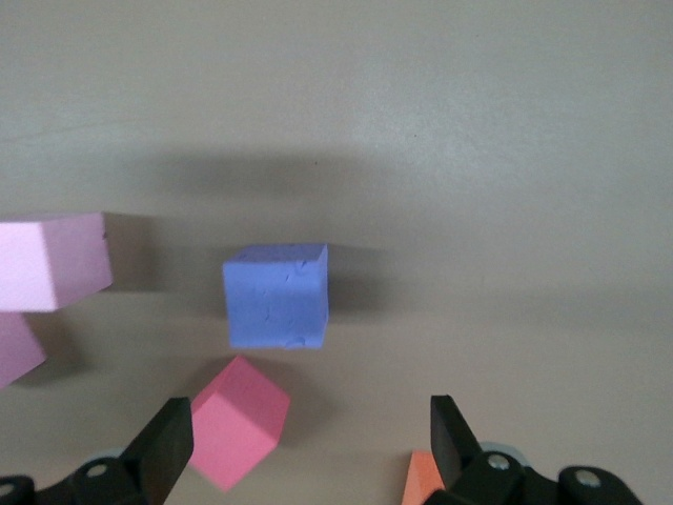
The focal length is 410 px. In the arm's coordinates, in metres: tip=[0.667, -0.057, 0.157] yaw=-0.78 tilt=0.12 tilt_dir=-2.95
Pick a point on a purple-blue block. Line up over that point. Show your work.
Purple-blue block: at (274, 283)
Where the gripper would land: (336, 287)
Offset right in the picture ≈ -0.035 m
Offset up in the picture ≈ 0.020 m
Picture right, in the arm's axes = (cos(yaw), sin(yaw)) = (cos(-0.78), sin(-0.78)) = (0.711, -0.703)
Picture up, in the arm's axes = (-sin(yaw), cos(yaw)) = (0.703, 0.711)
Move = offset right · picture right + offset up · picture up = -0.035 · (0.711, -0.703) + 0.020 · (0.703, 0.711) = (-0.011, 0.039) m
Goal = tip + move = (0.667, -0.057) + (-0.011, 0.039) = (0.656, -0.018) m
Length of the move = √((-0.011)² + 0.039²) = 0.041 m
Lined up before moving (within 0.02 m)? 0.041 ≥ 0.02, so no
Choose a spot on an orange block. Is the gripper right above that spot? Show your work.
Orange block: at (424, 481)
Where the gripper would land: (336, 287)
Offset right in the picture ≈ 0.070 m
Offset up in the picture ≈ -0.150 m
Picture right, in the arm's axes = (cos(yaw), sin(yaw)) = (cos(-0.78), sin(-0.78)) = (0.711, -0.703)
Picture up, in the arm's axes = (-sin(yaw), cos(yaw)) = (0.703, 0.711)
Move = offset right · picture right + offset up · picture up = 0.070 · (0.711, -0.703) + (-0.150) · (0.703, 0.711) = (-0.056, -0.156) m
Goal = tip + move = (0.667, -0.057) + (-0.056, -0.156) = (0.611, -0.213) m
Length of the move = √((-0.056)² + (-0.156)²) = 0.166 m
Lined up (within 0.02 m)? 0.166 ≥ 0.02, so no
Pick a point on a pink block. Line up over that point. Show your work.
Pink block: at (239, 412)
Where the gripper would land: (336, 287)
Offset right in the picture ≈ -0.066 m
Offset up in the picture ≈ -0.075 m
Picture right, in the arm's axes = (cos(yaw), sin(yaw)) = (cos(-0.78), sin(-0.78)) = (0.711, -0.703)
Picture up, in the arm's axes = (-sin(yaw), cos(yaw)) = (0.703, 0.711)
Move = offset right · picture right + offset up · picture up = -0.066 · (0.711, -0.703) + (-0.075) · (0.703, 0.711) = (-0.100, -0.007) m
Goal = tip + move = (0.667, -0.057) + (-0.100, -0.007) = (0.567, -0.064) m
Length of the move = √((-0.100)² + (-0.007)²) = 0.100 m
Lined up before moving (within 0.02 m)? 0.100 ≥ 0.02, so no
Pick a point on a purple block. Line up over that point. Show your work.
Purple block: at (22, 352)
Where the gripper would land: (336, 287)
Offset right in the picture ≈ -0.255 m
Offset up in the picture ≈ -0.051 m
Picture right, in the arm's axes = (cos(yaw), sin(yaw)) = (cos(-0.78), sin(-0.78)) = (0.711, -0.703)
Picture up, in the arm's axes = (-sin(yaw), cos(yaw)) = (0.703, 0.711)
Move = offset right · picture right + offset up · picture up = -0.255 · (0.711, -0.703) + (-0.051) · (0.703, 0.711) = (-0.217, 0.143) m
Goal = tip + move = (0.667, -0.057) + (-0.217, 0.143) = (0.450, 0.086) m
Length of the move = √((-0.217)² + 0.143²) = 0.260 m
Lined up before moving (within 0.02 m)? 0.260 ≥ 0.02, so no
